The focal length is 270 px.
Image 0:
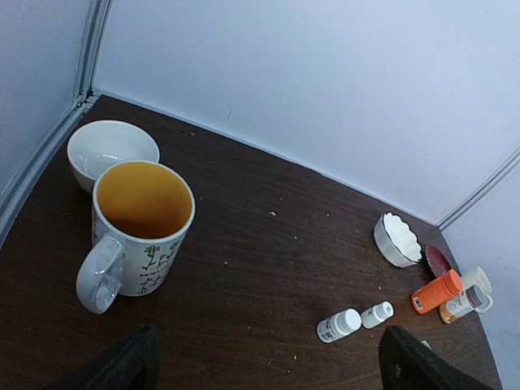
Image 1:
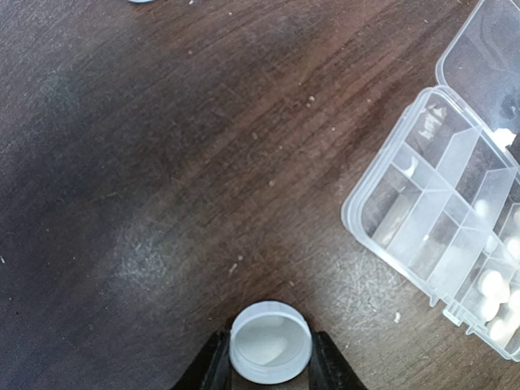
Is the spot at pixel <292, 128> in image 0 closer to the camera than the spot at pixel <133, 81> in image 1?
No

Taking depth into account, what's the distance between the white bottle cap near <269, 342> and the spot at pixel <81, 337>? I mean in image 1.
8.9 cm

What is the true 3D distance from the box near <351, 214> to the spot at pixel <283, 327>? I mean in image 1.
4.5 cm

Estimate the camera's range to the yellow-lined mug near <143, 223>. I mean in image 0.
27.0 cm

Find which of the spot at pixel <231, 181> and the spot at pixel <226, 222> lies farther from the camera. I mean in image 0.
The spot at pixel <231, 181>

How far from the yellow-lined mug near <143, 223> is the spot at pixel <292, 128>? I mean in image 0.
40.8 cm

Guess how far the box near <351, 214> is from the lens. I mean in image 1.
8.1 cm

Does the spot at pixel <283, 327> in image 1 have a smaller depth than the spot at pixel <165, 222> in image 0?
Yes

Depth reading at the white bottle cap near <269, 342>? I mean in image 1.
9.1 cm

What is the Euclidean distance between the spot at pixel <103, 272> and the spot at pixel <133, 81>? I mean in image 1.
8.0 cm

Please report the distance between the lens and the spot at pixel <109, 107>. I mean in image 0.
42.2 cm

